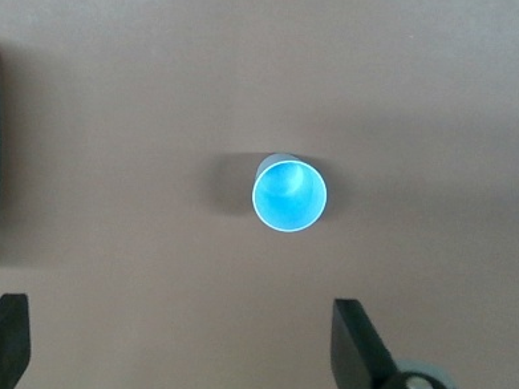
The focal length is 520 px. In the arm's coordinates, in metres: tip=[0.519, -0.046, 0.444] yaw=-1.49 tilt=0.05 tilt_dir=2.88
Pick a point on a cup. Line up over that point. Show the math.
Cup: at (291, 191)
Where the gripper would land: (212, 132)
Offset right in the picture ≈ 0.091 m
Offset up in the picture ≈ -0.070 m
Picture right, in the arm's axes = (cos(yaw), sin(yaw)) = (cos(-1.49), sin(-1.49)) = (0.081, -0.997)
Picture up, in the arm's axes = (-sin(yaw), cos(yaw)) = (0.997, 0.081)
Move = offset right × picture right + offset up × picture up = 0.091 × (0.081, -0.997) + (-0.070) × (0.997, 0.081) = (-0.062, -0.096) m
New position = tip + move = (0.519, -0.046) + (-0.062, -0.096) = (0.457, -0.142) m
Distance to move = √((-0.062)² + (-0.096)²) = 0.114 m
Already lined up (within 0.02 m)? 0.114 ≥ 0.02, so no
